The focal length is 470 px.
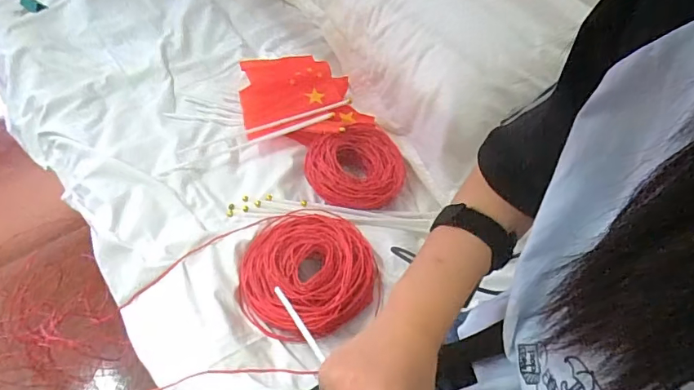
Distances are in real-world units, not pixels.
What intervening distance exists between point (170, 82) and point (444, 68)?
1.545 ft

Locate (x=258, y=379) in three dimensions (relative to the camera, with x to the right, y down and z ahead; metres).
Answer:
(-0.100, 0.208, 0.527)

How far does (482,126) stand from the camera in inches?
27.57

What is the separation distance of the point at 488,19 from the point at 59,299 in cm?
105.7

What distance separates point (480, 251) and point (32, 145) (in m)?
0.75

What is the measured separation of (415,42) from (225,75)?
1.121ft

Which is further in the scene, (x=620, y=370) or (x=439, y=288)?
(x=439, y=288)

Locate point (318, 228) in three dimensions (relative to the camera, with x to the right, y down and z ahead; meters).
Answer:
(-0.037, 0.043, 0.608)

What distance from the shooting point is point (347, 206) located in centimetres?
66.4

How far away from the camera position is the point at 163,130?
29.74 inches

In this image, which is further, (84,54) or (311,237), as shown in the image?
(84,54)

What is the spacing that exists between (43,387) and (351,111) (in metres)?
0.87

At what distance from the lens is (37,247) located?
1.13m

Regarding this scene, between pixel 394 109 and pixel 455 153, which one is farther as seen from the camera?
pixel 394 109

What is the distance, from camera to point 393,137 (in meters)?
0.77

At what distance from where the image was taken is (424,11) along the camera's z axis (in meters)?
0.77

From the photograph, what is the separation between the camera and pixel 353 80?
34.64 inches

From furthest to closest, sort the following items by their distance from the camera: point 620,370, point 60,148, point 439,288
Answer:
1. point 60,148
2. point 439,288
3. point 620,370

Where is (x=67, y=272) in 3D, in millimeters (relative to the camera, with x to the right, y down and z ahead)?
(-666, 186, 1113)

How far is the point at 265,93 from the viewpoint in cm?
75.9

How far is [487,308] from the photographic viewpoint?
18.52 inches

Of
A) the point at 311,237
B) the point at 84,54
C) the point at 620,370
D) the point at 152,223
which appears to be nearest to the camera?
the point at 620,370

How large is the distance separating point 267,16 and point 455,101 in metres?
0.52
